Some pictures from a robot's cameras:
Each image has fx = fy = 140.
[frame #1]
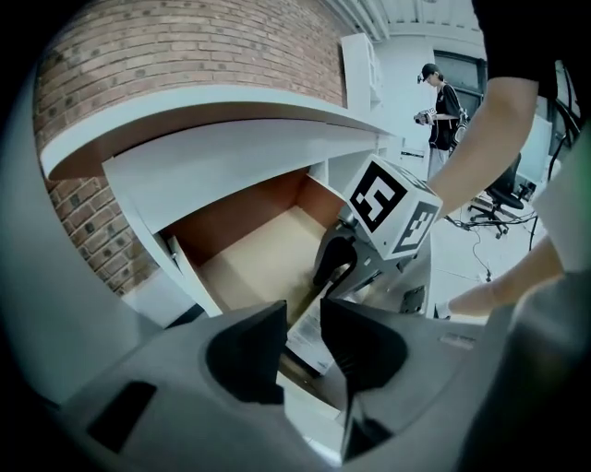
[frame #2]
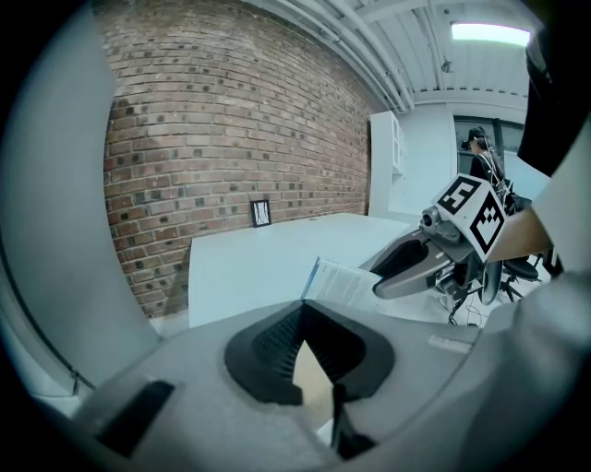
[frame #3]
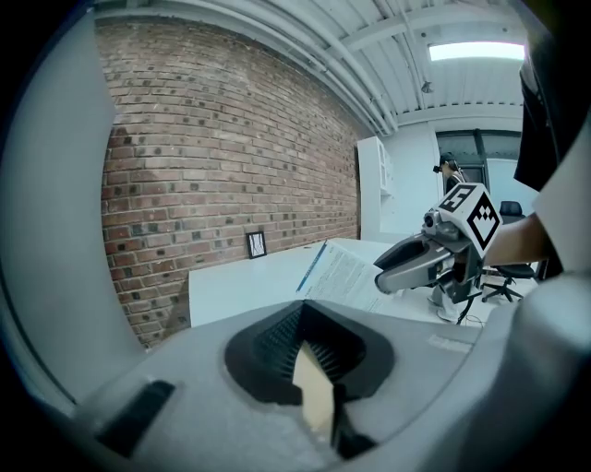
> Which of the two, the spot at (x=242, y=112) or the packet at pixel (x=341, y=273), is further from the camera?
the spot at (x=242, y=112)
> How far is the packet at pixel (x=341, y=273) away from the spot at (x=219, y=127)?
909 mm
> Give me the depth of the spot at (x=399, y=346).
42 mm
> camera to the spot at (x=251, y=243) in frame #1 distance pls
284 mm
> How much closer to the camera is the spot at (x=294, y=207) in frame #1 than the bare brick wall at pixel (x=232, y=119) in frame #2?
184 mm
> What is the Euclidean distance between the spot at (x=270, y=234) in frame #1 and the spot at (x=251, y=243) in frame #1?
45 mm
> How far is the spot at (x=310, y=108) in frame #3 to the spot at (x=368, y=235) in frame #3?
1525 mm
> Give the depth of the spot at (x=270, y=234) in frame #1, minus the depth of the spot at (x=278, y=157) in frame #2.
-487 mm
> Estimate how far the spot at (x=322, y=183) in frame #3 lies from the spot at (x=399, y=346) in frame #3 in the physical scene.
1289 mm
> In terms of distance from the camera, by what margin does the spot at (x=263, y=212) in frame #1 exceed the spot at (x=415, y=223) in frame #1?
192 mm
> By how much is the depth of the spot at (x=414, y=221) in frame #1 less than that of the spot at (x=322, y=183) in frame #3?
1118 mm
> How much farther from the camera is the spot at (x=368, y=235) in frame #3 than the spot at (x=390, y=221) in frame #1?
1527 mm
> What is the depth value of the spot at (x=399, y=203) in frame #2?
1910 mm
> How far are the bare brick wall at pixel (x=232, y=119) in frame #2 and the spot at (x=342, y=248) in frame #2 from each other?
829 mm
